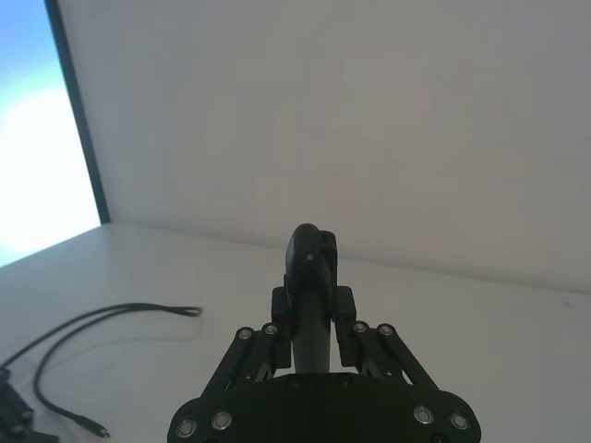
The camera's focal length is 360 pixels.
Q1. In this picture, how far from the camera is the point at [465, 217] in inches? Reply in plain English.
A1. It's roughly 22 in from the lens.

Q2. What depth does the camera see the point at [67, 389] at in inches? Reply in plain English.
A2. Depth: 15 in.

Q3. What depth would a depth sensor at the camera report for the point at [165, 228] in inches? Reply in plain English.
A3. It's 32 in away.

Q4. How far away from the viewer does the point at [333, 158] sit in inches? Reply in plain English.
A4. The depth is 24 in.

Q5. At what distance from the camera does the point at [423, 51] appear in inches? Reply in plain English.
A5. Looks like 19 in.

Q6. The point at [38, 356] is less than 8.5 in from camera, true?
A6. No.

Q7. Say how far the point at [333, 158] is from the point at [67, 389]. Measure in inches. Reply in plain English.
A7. Roughly 19 in.

